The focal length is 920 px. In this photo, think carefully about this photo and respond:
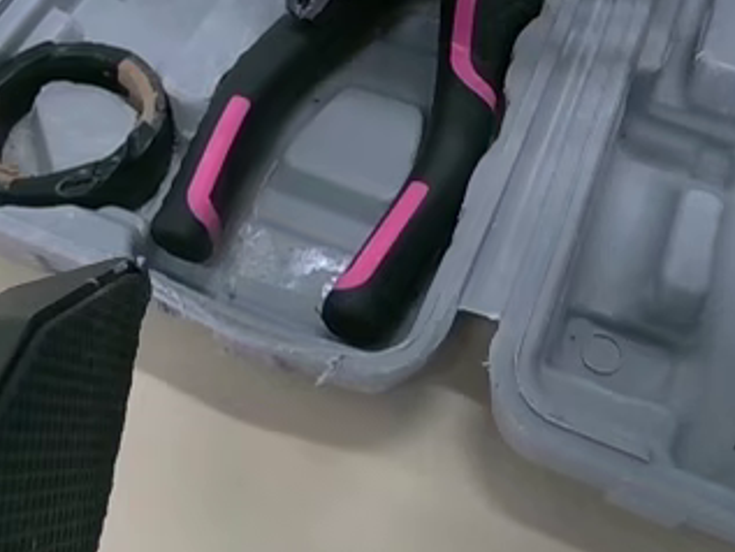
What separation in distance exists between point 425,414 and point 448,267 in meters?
0.03

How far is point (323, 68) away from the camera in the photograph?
20.7cm

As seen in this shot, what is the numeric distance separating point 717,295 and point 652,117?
4.5 centimetres

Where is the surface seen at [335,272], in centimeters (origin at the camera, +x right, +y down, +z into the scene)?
(-0.7, -0.1, 19.0)

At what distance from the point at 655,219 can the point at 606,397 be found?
0.05 m

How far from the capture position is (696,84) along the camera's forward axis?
20.9cm

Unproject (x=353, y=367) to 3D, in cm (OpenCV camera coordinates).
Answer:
(-0.3, 1.6, 16.7)

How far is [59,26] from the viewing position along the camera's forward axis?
0.21m

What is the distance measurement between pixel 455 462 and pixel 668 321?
0.169ft

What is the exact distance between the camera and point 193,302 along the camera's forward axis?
0.583 ft

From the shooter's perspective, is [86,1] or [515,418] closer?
[515,418]

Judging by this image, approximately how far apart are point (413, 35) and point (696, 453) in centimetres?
11.4

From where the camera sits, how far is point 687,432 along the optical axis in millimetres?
174

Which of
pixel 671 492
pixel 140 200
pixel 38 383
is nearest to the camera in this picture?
pixel 38 383

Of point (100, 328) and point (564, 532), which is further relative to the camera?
point (564, 532)

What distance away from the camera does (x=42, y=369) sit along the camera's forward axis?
0.07 metres

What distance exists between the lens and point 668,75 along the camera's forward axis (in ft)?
0.69

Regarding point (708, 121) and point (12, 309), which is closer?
point (12, 309)

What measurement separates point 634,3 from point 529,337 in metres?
0.09

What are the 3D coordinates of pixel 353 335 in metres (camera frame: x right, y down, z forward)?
(-0.003, 0.011, 0.174)

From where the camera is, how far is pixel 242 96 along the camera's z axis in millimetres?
191

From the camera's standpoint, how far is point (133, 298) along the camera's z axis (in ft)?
0.32

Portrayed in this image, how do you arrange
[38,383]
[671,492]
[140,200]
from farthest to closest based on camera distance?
[140,200]
[671,492]
[38,383]
